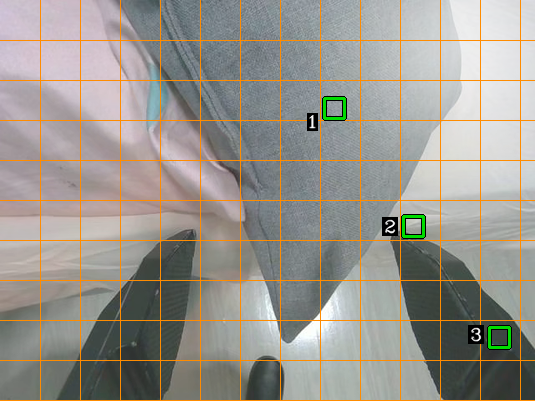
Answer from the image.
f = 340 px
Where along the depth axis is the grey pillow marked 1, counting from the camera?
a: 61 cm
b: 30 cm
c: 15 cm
c
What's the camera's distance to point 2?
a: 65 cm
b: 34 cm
b
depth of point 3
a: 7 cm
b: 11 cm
a
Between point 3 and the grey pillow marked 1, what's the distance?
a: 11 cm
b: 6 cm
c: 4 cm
a
